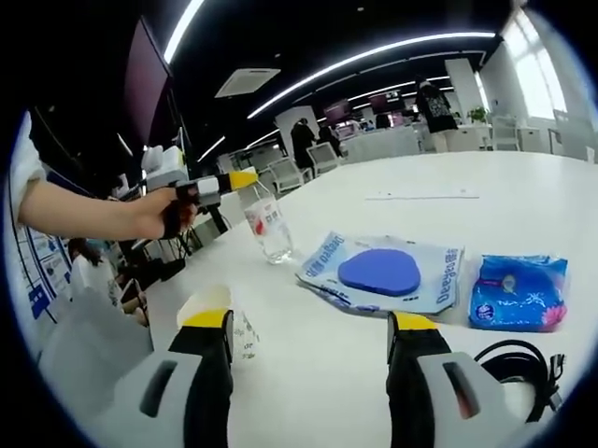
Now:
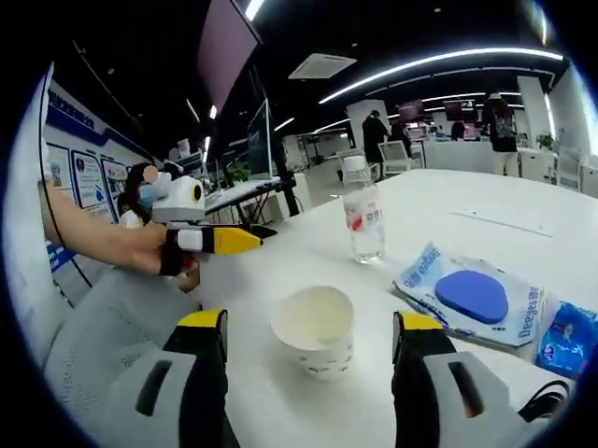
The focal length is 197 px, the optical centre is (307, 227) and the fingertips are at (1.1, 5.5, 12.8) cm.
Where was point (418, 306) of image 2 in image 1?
[320, 292]
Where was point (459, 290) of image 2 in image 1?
[363, 270]
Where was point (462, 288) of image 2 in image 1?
[367, 267]
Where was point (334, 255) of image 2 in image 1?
[251, 261]
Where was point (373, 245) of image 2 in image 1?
[279, 245]
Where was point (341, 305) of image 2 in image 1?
[226, 298]
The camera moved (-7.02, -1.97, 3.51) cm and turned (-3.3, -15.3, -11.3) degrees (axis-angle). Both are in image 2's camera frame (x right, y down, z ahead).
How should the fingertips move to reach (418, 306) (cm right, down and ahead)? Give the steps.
Same point in image 1: (320, 292)
Lens distortion: too large to triangulate
Depth ~ 19.9 cm
Right of the camera ~ 13.4 cm
Down from the camera ~ 9.7 cm
From the fingertips = (right, down, depth) - fingertips = (13.4, 9.7, 19.9) - (1.1, 5.5, 12.8) = (12.3, 4.2, 7.1) cm
Between the fingers? no
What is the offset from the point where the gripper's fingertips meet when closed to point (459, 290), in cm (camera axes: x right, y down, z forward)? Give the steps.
Same point in image 1: (363, 270)
Lens distortion: too large to triangulate
Depth ~ 18.5 cm
Right of the camera ~ 19.1 cm
Down from the camera ~ 8.0 cm
From the fingertips = (right, down, depth) - fingertips = (19.1, 8.0, 18.5) - (1.1, 5.5, 12.8) = (18.0, 2.5, 5.7) cm
Between the fingers? no
